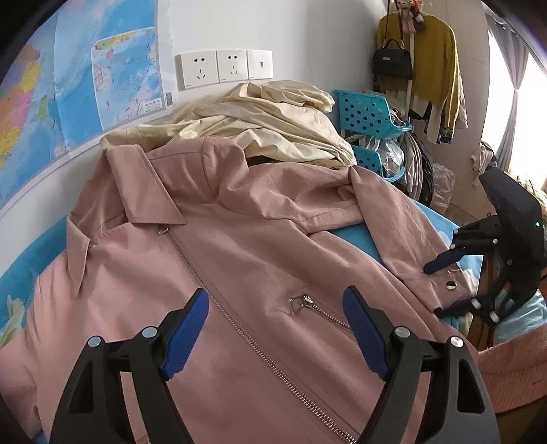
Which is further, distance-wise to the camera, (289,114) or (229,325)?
(289,114)

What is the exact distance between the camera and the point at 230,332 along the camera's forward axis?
0.168m

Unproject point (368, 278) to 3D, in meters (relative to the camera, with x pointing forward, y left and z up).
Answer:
(0.180, -0.089, -0.041)

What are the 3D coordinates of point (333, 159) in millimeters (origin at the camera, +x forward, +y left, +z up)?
(387, -120, 147)

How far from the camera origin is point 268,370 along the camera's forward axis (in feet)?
0.464

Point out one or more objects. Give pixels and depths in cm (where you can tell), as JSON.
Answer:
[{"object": "map", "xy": [68, 92]}, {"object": "pink zip jacket", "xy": [239, 246], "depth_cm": 23.7}, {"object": "crumpled cream garment", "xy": [267, 120], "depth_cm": 32.0}, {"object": "blue bed sheet", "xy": [356, 239]}, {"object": "pocket zipper", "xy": [304, 302], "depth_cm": 18.4}]

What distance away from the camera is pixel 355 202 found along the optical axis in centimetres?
28.2

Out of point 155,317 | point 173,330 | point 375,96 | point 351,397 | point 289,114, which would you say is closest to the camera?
point 173,330

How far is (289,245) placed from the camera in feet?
0.737

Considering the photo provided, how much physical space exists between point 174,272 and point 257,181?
0.506ft

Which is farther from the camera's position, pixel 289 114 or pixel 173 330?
pixel 289 114

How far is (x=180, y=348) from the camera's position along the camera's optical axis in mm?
71

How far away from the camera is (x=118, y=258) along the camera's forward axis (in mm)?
209

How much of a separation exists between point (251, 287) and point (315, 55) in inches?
27.47

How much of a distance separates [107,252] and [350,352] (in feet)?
0.961

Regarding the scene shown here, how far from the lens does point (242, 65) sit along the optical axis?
0.366 metres

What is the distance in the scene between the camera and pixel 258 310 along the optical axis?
17.9 centimetres

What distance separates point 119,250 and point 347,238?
0.949 feet
